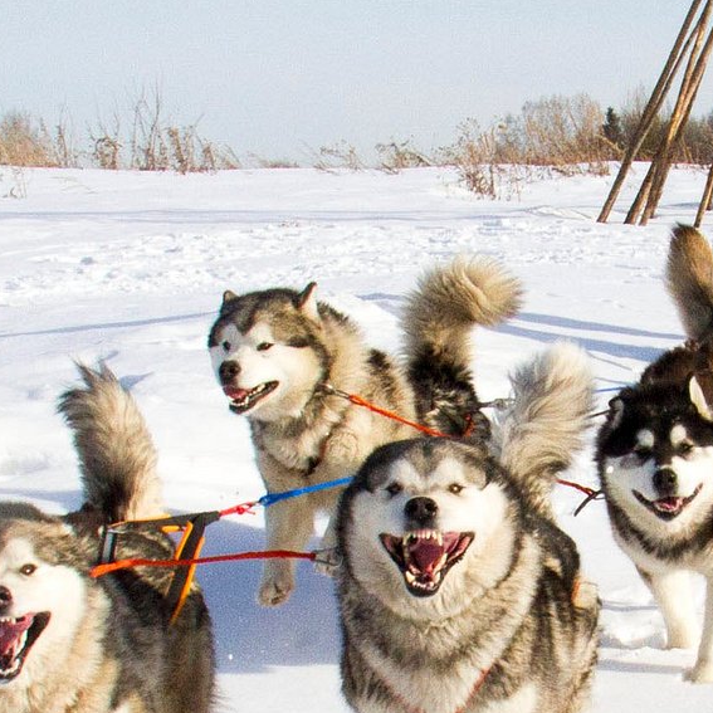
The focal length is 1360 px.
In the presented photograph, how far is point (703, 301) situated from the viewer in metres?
4.60

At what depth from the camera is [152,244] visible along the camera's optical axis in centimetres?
1098

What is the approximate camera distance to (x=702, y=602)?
407 centimetres

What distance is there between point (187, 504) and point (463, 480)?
220cm

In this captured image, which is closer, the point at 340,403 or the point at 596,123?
the point at 340,403

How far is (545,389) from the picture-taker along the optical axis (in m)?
3.23

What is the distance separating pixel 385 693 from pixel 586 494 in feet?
8.42

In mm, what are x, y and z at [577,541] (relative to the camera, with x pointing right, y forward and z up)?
(722, 4539, -603)

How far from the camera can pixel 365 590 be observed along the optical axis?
2709 mm

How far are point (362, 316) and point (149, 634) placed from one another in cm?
443

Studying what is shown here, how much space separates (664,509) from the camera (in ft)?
11.4

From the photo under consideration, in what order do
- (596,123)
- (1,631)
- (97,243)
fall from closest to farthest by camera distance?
(1,631)
(97,243)
(596,123)

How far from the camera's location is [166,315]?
7.70m

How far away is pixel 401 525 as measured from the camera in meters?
2.54

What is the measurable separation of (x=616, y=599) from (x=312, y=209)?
31.4 feet

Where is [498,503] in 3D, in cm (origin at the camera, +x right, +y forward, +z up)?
(27, 268, -28)

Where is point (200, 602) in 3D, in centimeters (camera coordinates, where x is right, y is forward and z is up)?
(-34, 300, -54)

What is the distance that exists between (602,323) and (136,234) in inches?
208

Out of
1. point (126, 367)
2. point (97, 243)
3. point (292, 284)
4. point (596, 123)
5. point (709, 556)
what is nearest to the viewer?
point (709, 556)

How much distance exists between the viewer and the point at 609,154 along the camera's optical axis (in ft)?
55.7

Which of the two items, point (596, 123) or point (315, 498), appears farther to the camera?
point (596, 123)

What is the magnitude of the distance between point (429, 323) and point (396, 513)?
215cm

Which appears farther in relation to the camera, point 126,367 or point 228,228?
point 228,228
